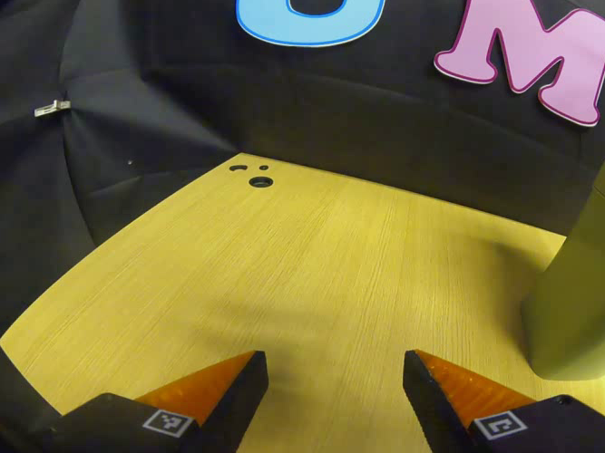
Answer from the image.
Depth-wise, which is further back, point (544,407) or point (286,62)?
point (286,62)

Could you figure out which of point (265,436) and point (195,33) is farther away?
point (195,33)

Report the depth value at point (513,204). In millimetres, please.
517 mm

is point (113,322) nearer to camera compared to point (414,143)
yes

